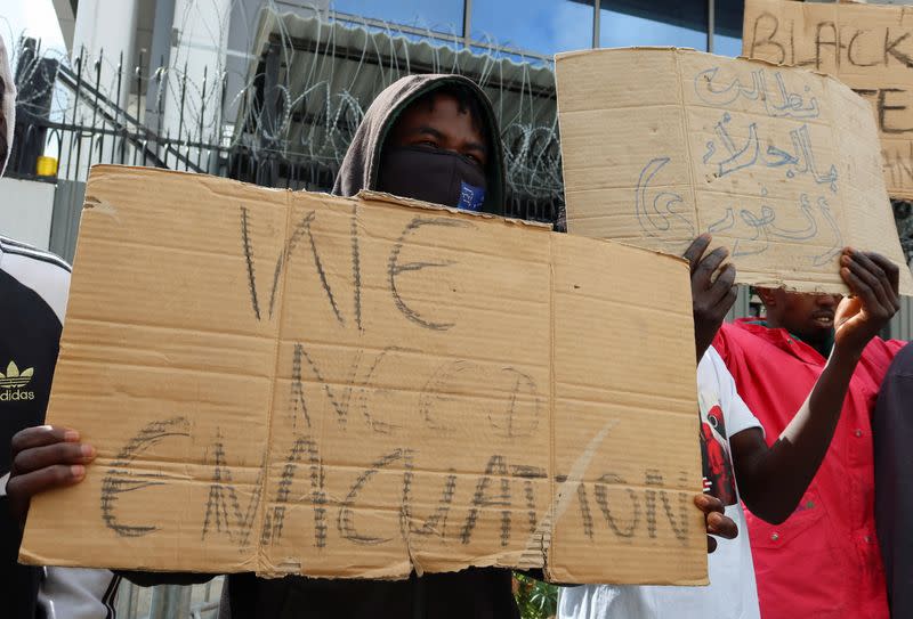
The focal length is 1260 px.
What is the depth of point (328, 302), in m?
1.553
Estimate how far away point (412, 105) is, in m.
1.941
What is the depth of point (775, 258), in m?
1.918
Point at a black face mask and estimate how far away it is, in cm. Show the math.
Location: (433, 177)
Opposite edges: (380, 164), (484, 189)
Span in pixels = sqrt((484 - 380)^2 + (189 - 164)^2) = 107 px
True span ≈ 16.0 cm
Distance = focal length * true span / span in pixels = 1260 * 16.0 / 107 = 188.4 cm
